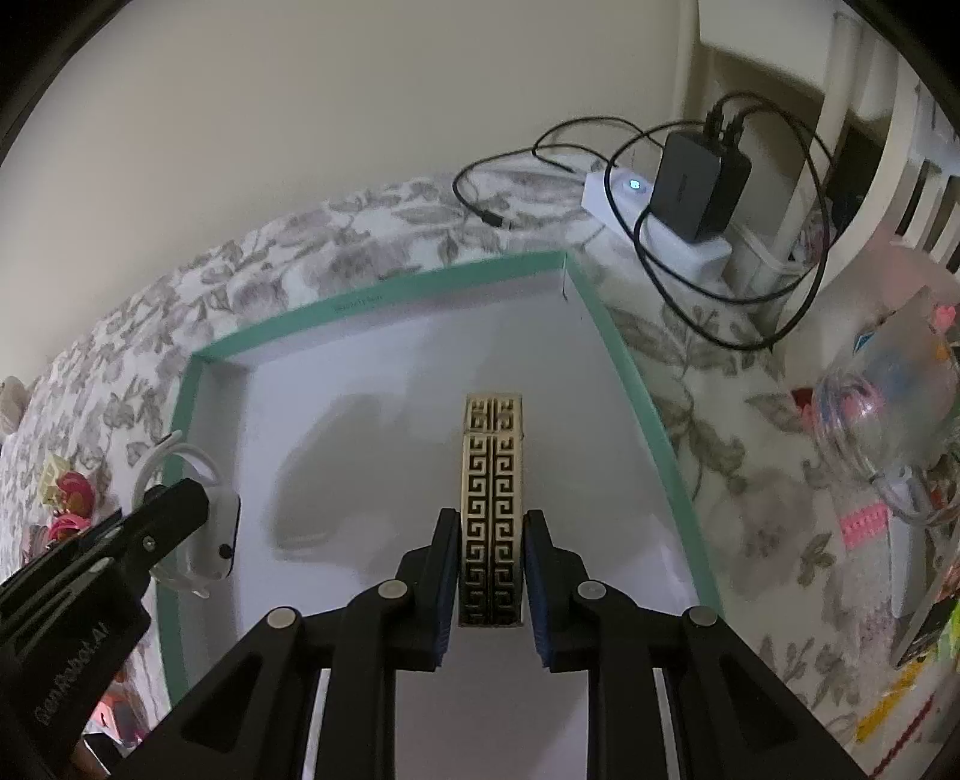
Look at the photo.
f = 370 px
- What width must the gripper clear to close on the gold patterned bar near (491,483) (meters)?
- 0.019 m
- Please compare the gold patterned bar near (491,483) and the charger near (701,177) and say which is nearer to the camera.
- The closer one is the gold patterned bar.
